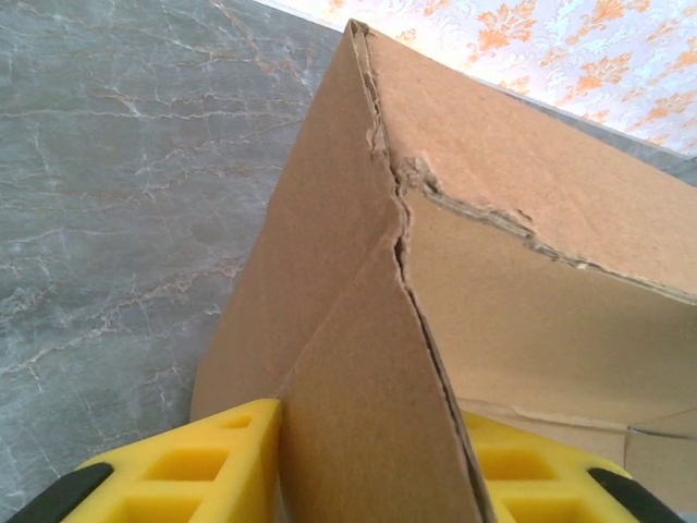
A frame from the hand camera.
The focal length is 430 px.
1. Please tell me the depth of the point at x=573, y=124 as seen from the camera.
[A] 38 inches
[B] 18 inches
[B]
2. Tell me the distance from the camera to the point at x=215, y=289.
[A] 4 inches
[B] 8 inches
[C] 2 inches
[B]
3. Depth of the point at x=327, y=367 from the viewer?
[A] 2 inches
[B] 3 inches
[B]
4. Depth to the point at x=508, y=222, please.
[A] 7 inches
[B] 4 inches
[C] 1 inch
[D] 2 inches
[B]
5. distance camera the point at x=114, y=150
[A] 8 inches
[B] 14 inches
[A]
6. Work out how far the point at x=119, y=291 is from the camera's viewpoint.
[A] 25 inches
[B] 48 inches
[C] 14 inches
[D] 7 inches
[D]
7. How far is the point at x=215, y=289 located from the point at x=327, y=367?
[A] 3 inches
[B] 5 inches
[B]
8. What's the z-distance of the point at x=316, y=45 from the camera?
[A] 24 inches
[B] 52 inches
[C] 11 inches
[C]
